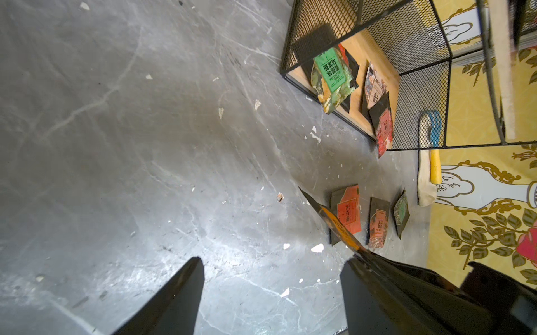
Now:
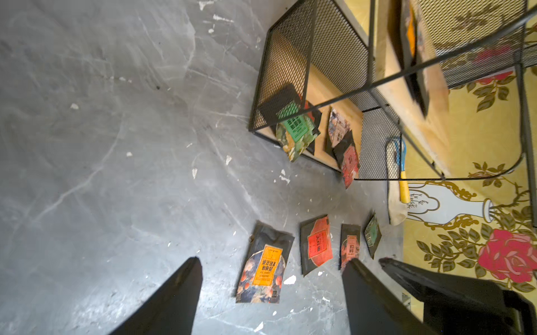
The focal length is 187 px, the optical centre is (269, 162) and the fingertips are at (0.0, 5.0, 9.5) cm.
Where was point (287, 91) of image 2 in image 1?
[324, 31]
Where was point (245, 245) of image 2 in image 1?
[273, 204]
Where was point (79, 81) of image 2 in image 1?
out of view
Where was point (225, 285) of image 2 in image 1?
[251, 243]
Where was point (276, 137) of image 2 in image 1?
[310, 84]
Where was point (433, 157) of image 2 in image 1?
[506, 106]
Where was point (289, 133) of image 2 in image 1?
[326, 81]
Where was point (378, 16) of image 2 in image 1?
out of view
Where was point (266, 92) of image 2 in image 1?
[301, 29]
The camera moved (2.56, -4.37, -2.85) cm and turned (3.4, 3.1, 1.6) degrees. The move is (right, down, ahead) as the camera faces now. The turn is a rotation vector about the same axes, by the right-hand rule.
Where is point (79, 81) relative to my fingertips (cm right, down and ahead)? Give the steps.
Match in image 1: out of view, so can't triangulate
Depth by eye ≈ 15.3 cm
Right of the camera ≈ -15.6 cm
Down from the camera ≈ -6.2 cm
Offset = (right, down, depth) - fingertips = (-15.6, -6.2, 15.3) - (0.0, 5.0, 9.5) = (-15.6, -11.2, 5.8) cm
Between the fingers? no
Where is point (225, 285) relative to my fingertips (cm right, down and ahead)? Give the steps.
Match in image 1: (251, 243)
Lens distortion: small, but non-square pixels can throw off triangulation
Depth by eye ≈ 22.4 cm
Right of the camera ≈ -5.3 cm
Down from the camera ≈ 13.8 cm
Offset = (right, down, depth) - fingertips = (-5.3, 13.8, 22.4) - (0.0, 5.0, 9.5) = (-5.3, 8.8, 12.9) cm
Between the fingers? no
